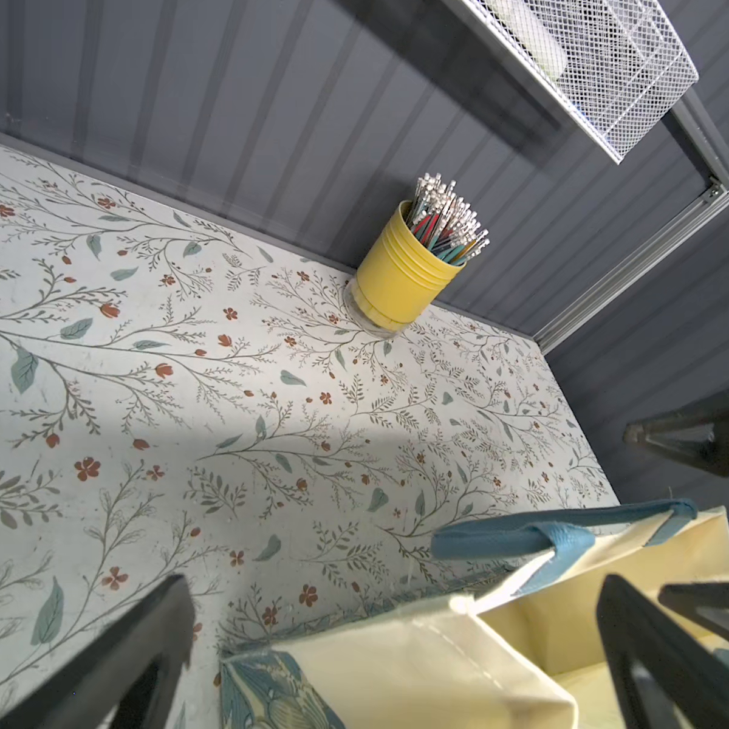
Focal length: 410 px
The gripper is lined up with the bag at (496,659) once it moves 37 millimeters to the right and 65 millimeters down.
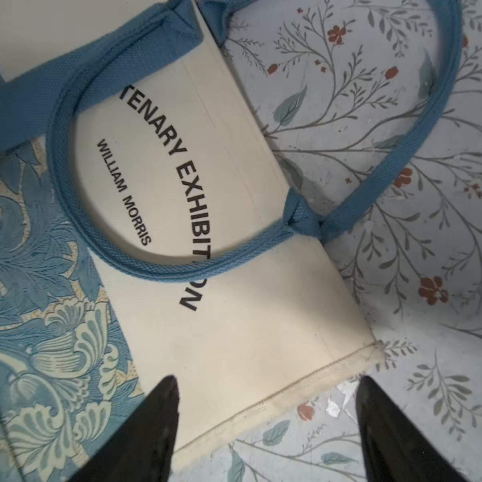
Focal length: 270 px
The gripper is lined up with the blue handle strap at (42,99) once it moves 161 millimeters to the left and 84 millimeters up.
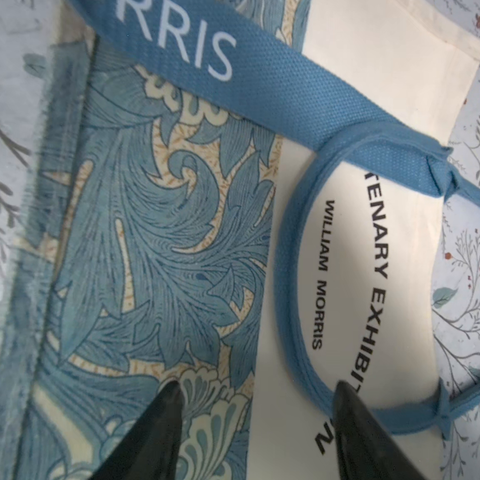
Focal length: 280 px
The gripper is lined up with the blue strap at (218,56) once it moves 23 millimeters to the left and 101 millimeters up.
